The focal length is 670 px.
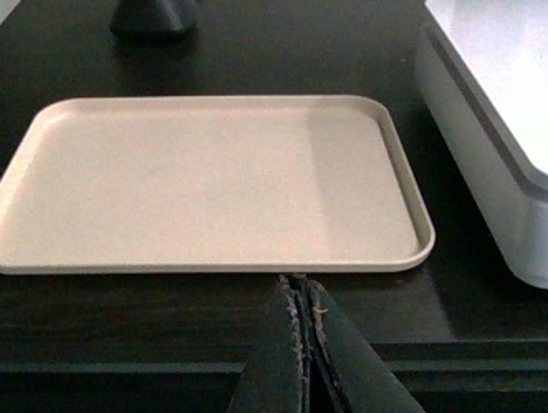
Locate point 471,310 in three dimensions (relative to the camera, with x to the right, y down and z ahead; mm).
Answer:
(114, 60, 399)

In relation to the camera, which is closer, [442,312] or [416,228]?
[442,312]

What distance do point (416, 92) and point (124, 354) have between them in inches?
14.61

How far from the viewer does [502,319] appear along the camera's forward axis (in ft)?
1.294

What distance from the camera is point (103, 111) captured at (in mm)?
585

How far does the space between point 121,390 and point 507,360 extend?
0.222 meters

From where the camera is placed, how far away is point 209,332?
1.271ft

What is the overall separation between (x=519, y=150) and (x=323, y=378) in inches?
13.02

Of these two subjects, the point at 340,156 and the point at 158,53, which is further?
the point at 158,53

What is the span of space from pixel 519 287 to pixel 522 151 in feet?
0.287

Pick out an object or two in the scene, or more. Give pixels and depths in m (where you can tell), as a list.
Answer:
- white scale (538, 130)
- flat beige tray (204, 181): 0.503 m

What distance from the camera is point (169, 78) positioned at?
25.36 inches

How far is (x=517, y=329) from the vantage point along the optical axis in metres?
0.389

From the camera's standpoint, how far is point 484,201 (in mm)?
436

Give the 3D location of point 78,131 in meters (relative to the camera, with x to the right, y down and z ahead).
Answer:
(-0.168, -0.065, 0.560)

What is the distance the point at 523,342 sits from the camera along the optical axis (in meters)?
0.382

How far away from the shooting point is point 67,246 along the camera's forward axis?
0.442 m

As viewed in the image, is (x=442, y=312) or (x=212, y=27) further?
(x=212, y=27)
